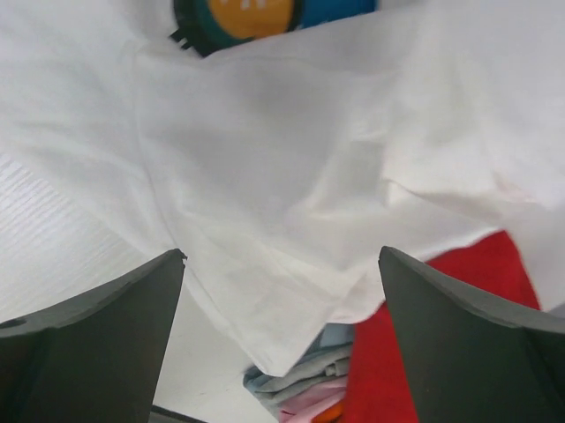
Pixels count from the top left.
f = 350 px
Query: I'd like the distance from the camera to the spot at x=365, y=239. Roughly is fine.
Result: 25 cm.
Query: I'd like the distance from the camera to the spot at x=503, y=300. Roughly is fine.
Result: 9 cm.
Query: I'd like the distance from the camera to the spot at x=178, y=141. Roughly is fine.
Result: 17 cm.
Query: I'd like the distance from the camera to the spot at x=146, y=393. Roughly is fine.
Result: 11 cm.
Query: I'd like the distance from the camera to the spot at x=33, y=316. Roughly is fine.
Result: 8 cm.
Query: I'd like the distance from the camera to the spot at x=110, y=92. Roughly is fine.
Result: 15 cm.
